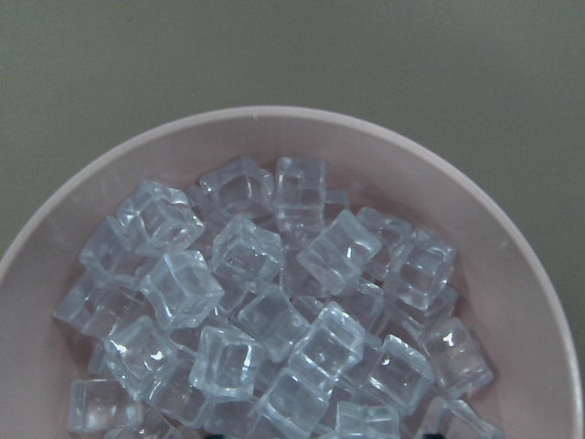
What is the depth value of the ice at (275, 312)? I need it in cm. 17.1 cm
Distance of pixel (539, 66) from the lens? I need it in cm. 23.8 cm
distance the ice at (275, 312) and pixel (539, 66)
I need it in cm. 20.3 cm
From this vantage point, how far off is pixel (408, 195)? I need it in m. 0.166 m
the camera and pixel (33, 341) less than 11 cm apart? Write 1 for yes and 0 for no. 0
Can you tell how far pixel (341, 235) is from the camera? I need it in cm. 17.4 cm
